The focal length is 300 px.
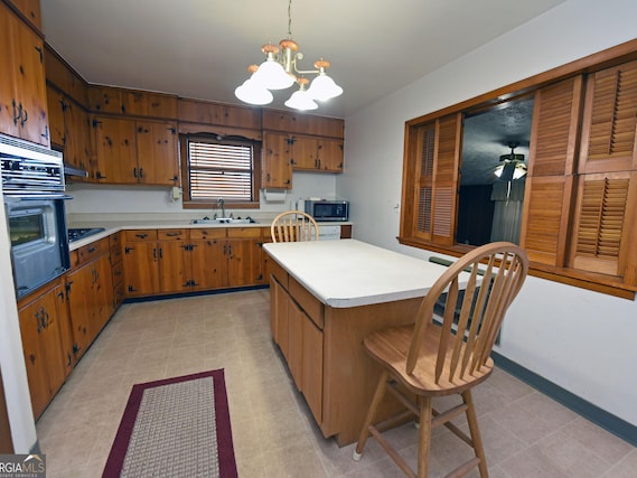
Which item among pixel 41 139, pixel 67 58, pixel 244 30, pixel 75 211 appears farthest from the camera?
pixel 75 211

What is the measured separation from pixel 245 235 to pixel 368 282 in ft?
8.94

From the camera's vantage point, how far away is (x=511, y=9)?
179 centimetres

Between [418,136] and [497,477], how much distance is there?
280cm

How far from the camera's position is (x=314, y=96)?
1.65 meters

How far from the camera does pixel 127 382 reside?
201 centimetres

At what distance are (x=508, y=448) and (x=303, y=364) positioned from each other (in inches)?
43.7

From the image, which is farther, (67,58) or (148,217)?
(148,217)

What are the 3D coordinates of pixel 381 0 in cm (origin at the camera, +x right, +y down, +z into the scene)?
(38, -144, 177)

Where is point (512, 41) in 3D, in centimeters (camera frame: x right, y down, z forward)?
(136, -138, 201)

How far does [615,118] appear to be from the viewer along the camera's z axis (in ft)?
5.10

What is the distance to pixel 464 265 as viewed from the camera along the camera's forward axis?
0.88m

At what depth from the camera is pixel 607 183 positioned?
1.58 meters

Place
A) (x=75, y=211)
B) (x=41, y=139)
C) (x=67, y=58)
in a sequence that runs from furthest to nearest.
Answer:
(x=75, y=211) → (x=67, y=58) → (x=41, y=139)

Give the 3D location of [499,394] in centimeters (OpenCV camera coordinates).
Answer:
(117, 100, 185)

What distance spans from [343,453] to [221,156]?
3.79 metres

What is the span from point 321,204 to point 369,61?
193 centimetres

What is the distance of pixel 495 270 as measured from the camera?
7.14 feet

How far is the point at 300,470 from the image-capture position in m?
1.34

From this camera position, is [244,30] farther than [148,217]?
No

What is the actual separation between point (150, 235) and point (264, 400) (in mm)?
2426

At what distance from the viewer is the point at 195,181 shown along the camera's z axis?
4.09 metres

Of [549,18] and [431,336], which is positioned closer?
[431,336]
